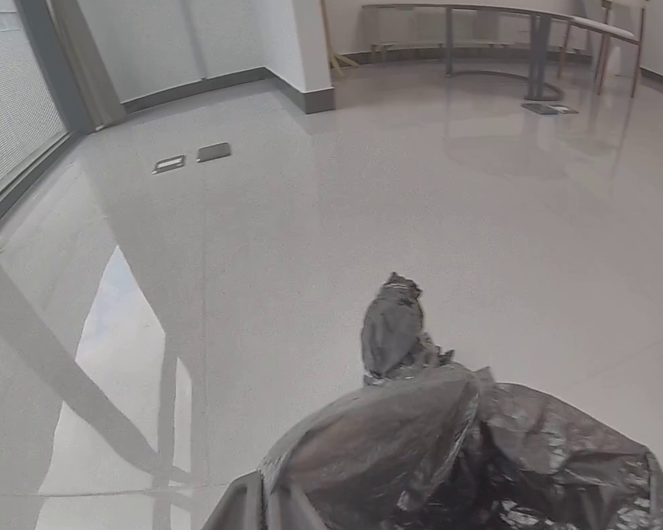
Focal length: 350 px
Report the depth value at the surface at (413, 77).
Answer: Around 200.4cm
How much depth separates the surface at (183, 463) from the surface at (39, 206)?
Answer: Around 67.0cm
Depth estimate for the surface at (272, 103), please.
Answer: Around 169.9cm
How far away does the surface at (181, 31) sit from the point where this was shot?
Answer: Around 201.2cm
